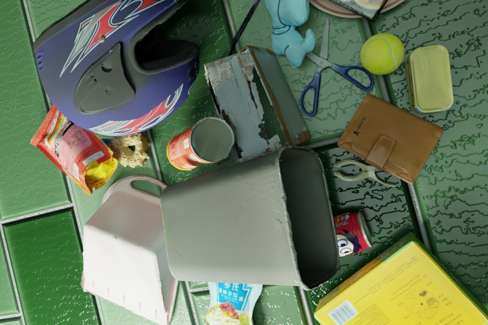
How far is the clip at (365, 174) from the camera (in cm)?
77.2
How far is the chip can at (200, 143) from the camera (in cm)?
78.6
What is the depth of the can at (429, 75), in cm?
70.6
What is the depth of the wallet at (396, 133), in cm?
74.5
